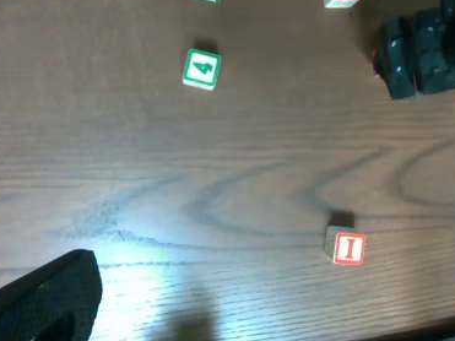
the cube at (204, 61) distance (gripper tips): 28.8 cm
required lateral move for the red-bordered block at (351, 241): right
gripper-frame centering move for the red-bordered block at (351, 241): 7.0 cm to the right, 19.3 cm down
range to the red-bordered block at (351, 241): 38.6 cm
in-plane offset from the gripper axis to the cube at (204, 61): 6.7 cm to the left, 3.0 cm down
